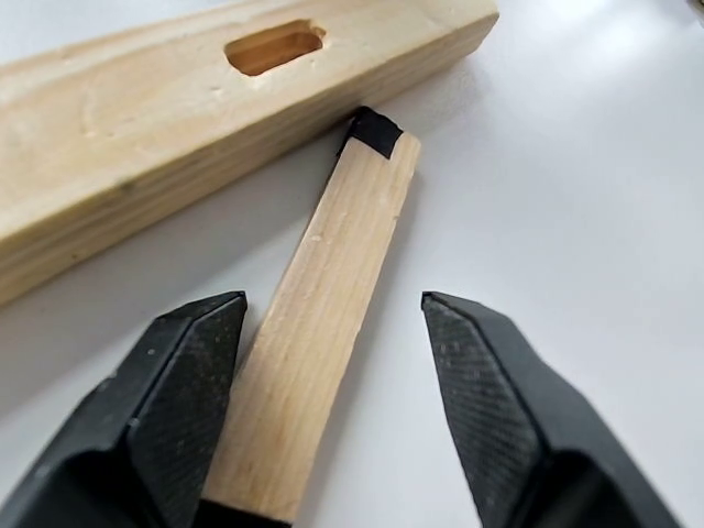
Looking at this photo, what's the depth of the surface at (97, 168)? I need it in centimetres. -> That's 7.7 cm.
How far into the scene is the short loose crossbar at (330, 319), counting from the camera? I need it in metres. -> It's 0.098 m away.
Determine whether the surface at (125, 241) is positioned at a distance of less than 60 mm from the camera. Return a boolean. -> false
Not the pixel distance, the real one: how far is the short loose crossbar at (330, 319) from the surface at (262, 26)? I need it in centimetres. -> They're about 9.3 cm apart.
